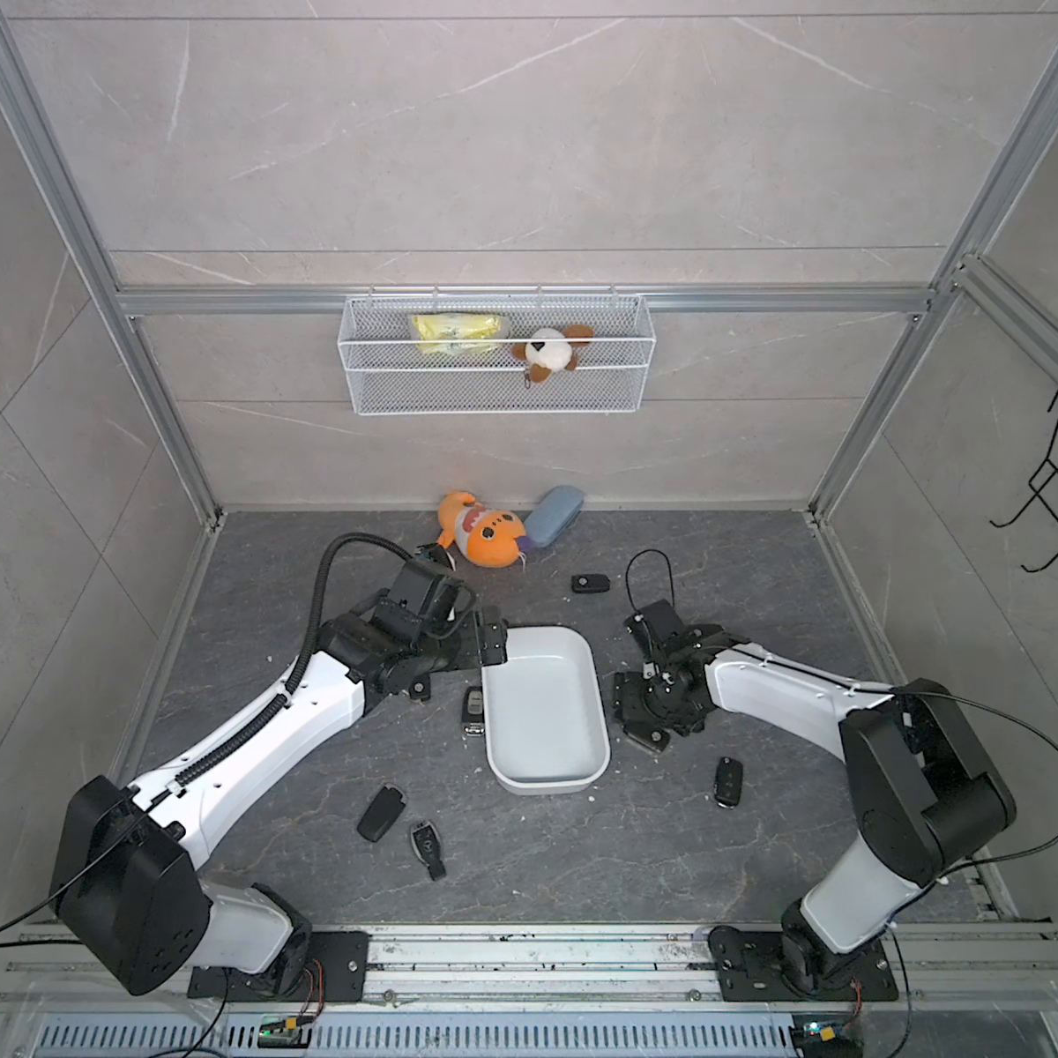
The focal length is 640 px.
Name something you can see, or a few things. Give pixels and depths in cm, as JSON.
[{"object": "large black key front", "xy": [383, 810], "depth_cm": 86.6}]
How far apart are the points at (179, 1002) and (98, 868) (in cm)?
39.6
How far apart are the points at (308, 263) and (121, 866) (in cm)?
78.3
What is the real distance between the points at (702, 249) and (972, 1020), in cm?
99.3
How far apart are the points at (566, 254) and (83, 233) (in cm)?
64.8
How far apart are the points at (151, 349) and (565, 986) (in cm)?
106.4
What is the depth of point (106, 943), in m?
0.428
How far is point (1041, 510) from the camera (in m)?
0.787
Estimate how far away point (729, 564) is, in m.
1.154
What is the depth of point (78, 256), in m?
0.868
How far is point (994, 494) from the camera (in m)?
0.854
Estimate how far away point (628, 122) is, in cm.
77.5
